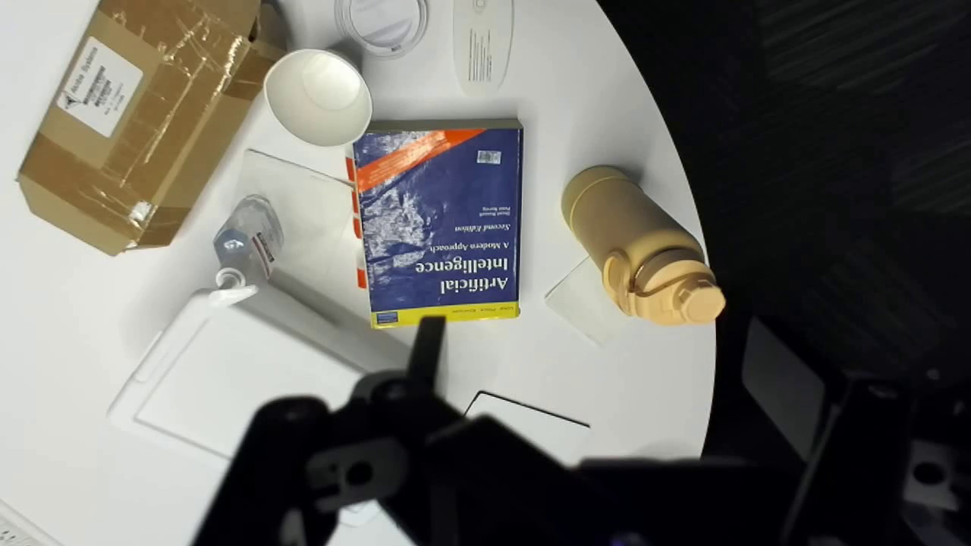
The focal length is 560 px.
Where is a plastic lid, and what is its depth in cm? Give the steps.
Pixel: (382, 23)
Edge pixels: (340, 28), (425, 28)
Size in the image = 425 - 340 = 85 px
Actual size: about 8.5 cm
Depth = focal length * actual size / size in the image = 560 * 8.5 / 85 = 56.0 cm
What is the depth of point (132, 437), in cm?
76.6
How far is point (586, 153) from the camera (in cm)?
67.0
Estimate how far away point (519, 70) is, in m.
0.61
